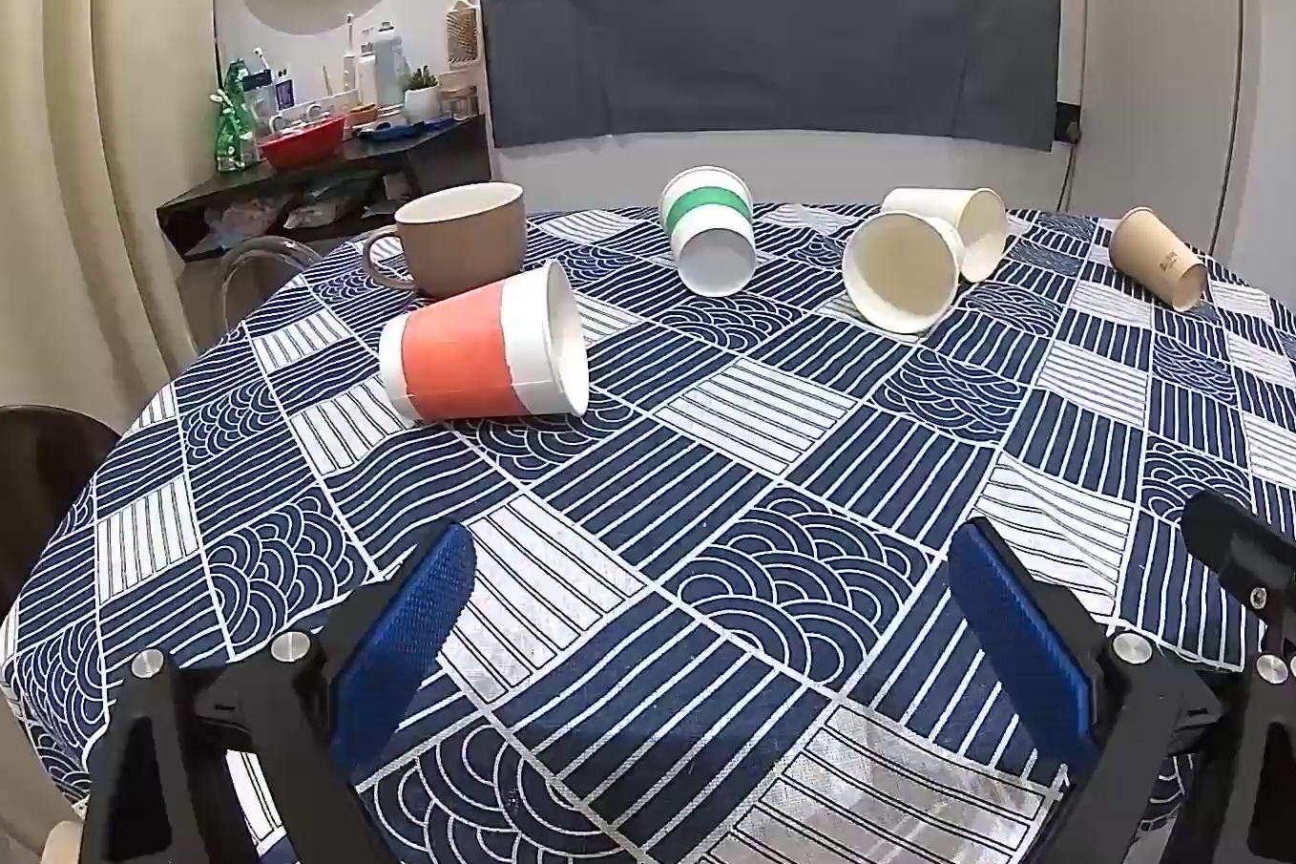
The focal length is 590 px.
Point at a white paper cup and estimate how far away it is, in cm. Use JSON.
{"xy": [902, 277], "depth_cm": 35.2}
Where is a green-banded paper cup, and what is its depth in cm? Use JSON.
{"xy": [708, 243], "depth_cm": 38.0}
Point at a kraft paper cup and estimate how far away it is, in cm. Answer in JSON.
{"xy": [1160, 260], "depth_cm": 39.1}
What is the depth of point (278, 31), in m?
0.853
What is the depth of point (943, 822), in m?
0.113
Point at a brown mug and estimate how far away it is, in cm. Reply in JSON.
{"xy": [458, 253], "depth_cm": 37.8}
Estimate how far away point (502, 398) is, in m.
0.252
